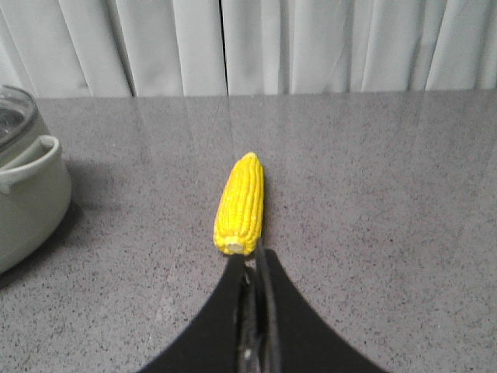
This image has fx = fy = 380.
(1) Robot, how far are your fingertips from the pot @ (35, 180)? Measure in mm.
Solution: 350 mm
(2) Left or right of the claw is the corn?
Solution: left
(3) how far forward along the gripper's axis is the corn relative to the finger tips
Measure in mm.
Solution: 263 mm
